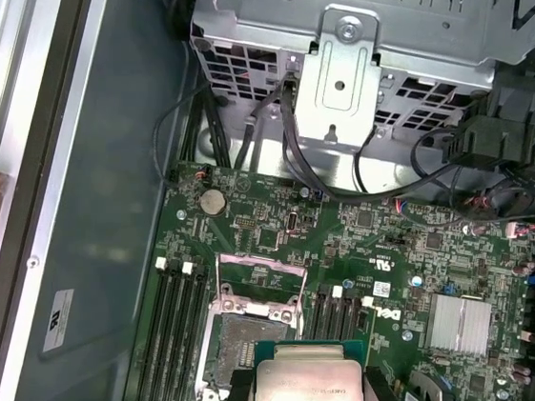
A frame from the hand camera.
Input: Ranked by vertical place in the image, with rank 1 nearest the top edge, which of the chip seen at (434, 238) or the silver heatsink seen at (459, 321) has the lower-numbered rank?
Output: the chip
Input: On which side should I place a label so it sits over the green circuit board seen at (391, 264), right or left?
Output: right
